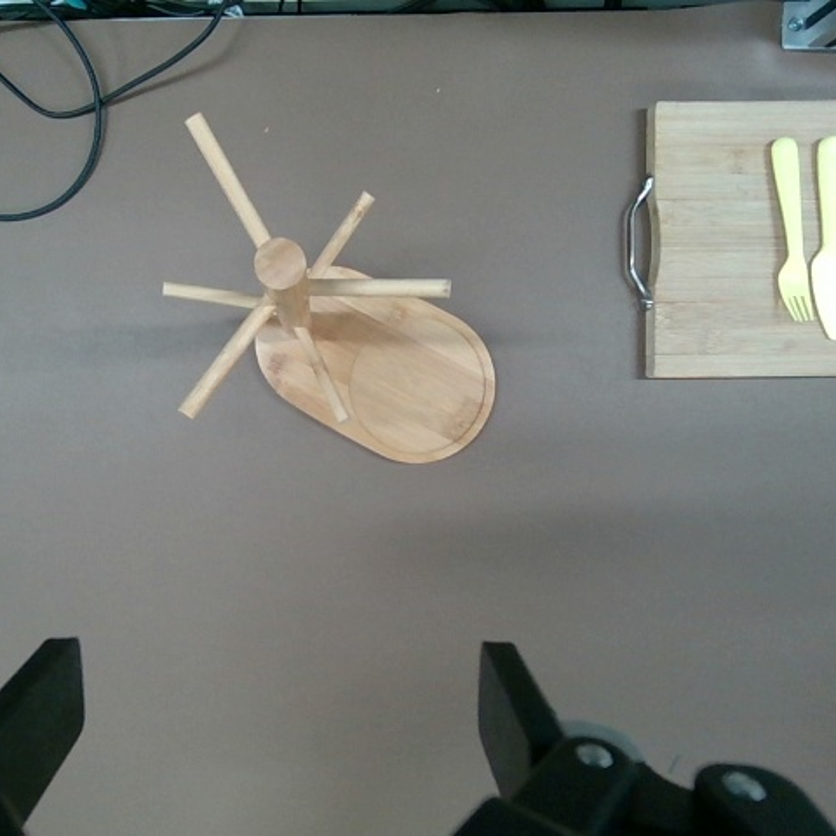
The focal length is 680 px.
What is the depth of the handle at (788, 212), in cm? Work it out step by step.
Actual size ≈ 10.1 cm
Opposite edges: (783, 138), (792, 256)
Size in pixels = sqrt((792 - 783)^2 + (256 - 138)^2) = 118 px
Depth = focal length * actual size / size in pixels = 680 * 10.1 / 118 = 58.2 cm
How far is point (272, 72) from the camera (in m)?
0.59
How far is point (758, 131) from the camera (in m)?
0.58
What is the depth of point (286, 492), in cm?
60.9
